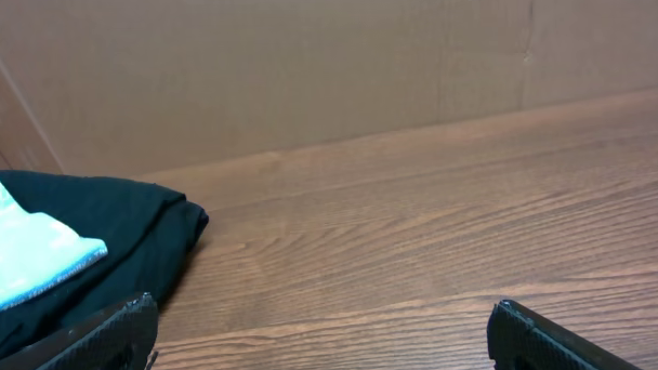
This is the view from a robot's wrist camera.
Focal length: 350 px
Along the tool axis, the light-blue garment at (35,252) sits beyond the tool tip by 0.165 meters.
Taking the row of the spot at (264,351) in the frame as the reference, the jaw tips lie above it.
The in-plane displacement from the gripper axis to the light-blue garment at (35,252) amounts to 0.241 meters left and 0.104 meters down.
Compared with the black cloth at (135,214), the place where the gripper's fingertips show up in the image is lower.
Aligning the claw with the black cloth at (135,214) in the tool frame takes 0.188 meters left and 0.105 meters down.
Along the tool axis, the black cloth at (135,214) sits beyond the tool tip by 0.229 meters.
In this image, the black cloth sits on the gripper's left.
